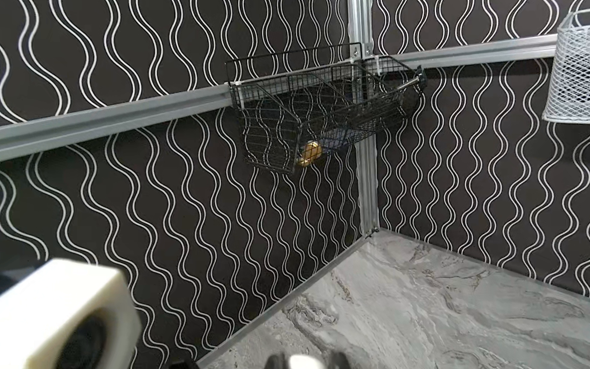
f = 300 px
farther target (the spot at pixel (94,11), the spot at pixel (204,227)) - The spot at pixel (204,227).
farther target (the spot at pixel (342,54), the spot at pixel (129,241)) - The spot at pixel (342,54).
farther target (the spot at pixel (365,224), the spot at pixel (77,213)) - The spot at pixel (365,224).
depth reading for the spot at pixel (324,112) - 67.4 cm.
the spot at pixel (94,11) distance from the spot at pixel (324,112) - 42.8 cm.
